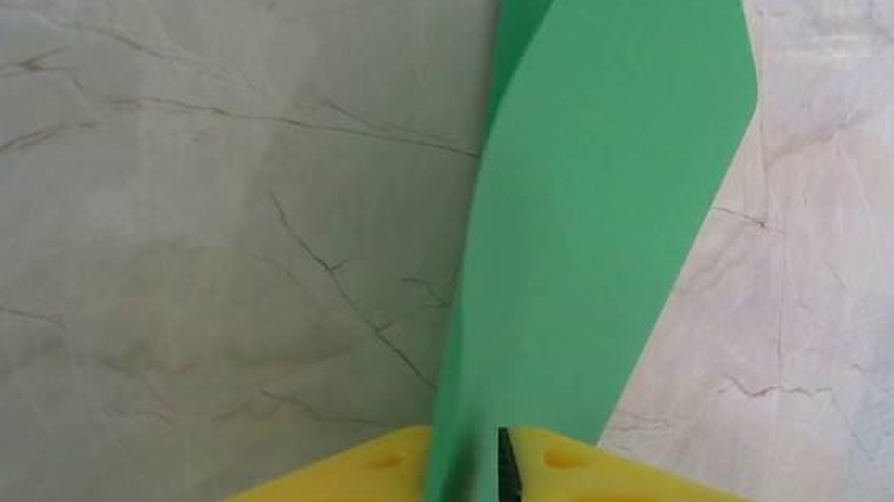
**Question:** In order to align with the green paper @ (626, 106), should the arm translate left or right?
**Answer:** right

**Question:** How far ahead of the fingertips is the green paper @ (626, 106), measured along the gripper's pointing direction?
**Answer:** 6.5 centimetres

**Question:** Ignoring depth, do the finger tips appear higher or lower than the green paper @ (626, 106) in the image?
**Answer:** lower

